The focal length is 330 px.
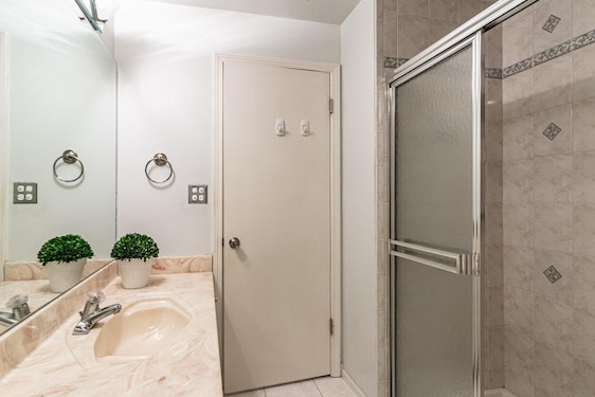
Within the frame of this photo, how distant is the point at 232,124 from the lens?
2.08 metres

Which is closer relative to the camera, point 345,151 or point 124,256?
point 124,256

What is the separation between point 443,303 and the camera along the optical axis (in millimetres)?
1455

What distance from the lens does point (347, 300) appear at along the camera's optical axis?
2.16m

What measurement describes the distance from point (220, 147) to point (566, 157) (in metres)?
1.89

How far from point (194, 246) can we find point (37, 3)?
1337 mm

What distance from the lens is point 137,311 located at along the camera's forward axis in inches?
55.5

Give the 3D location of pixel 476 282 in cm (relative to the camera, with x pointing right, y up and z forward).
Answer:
(68, -32, 125)

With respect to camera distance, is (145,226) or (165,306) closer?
(165,306)

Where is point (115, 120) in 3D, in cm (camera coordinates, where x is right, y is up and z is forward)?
(-104, 45, 193)

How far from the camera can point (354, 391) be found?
6.74 ft

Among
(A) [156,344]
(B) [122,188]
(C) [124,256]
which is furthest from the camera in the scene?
(B) [122,188]

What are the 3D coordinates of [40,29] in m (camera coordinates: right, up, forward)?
(-0.90, 0.59, 1.17)

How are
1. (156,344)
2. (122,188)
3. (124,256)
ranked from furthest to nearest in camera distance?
(122,188) > (124,256) > (156,344)

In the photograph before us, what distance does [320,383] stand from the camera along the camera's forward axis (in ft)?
7.11

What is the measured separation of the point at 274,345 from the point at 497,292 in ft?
4.69

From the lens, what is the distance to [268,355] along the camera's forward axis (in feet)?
6.98

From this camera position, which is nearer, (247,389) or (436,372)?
(436,372)

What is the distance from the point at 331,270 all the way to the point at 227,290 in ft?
2.27

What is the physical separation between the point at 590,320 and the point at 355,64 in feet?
5.98

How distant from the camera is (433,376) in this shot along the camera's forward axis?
152 cm

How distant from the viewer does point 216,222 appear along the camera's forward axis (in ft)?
6.74

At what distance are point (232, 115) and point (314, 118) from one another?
0.54m
